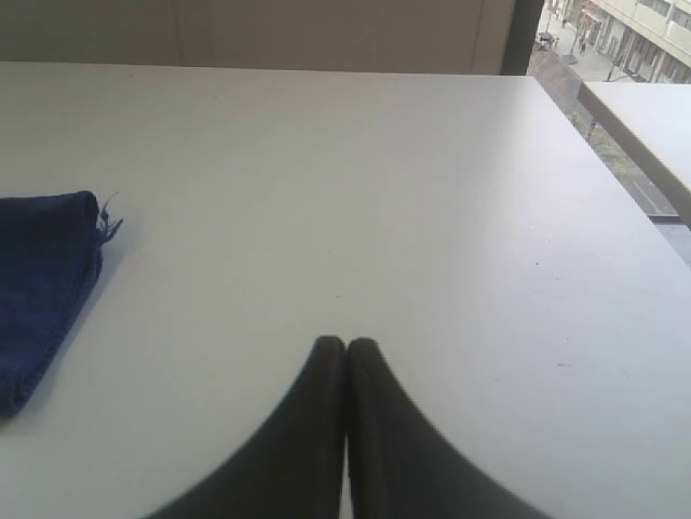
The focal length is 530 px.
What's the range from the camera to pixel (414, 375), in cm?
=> 31.1 cm.
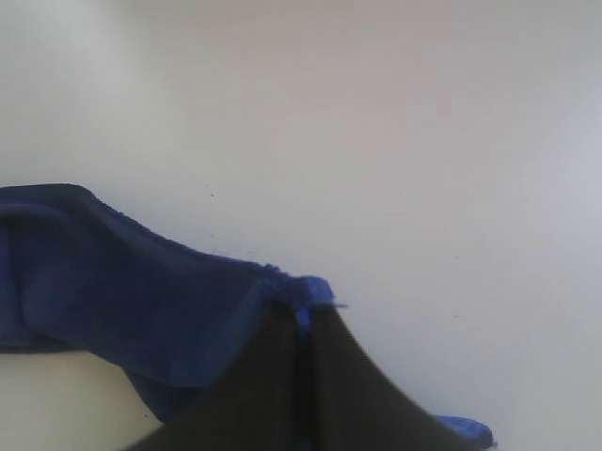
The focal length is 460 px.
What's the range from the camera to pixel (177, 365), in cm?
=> 33.3 cm.
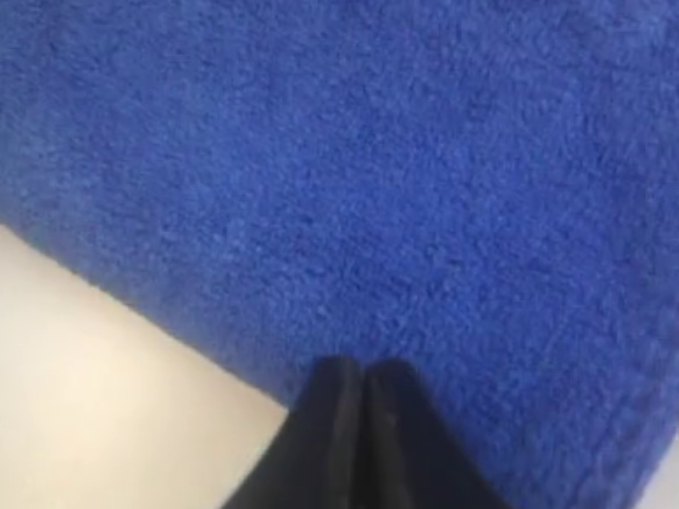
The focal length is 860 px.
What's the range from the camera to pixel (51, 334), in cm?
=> 17.5 cm.
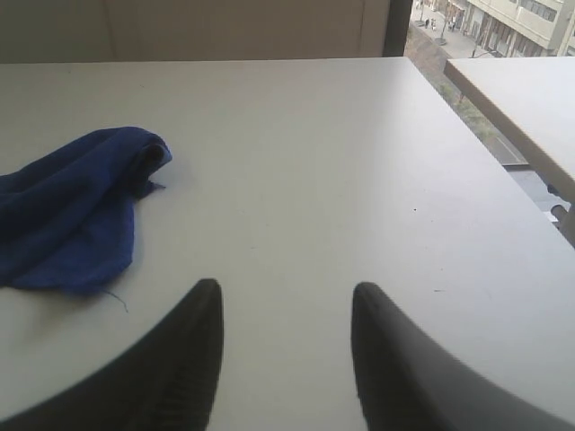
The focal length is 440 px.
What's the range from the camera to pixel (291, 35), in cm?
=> 83.6 cm.
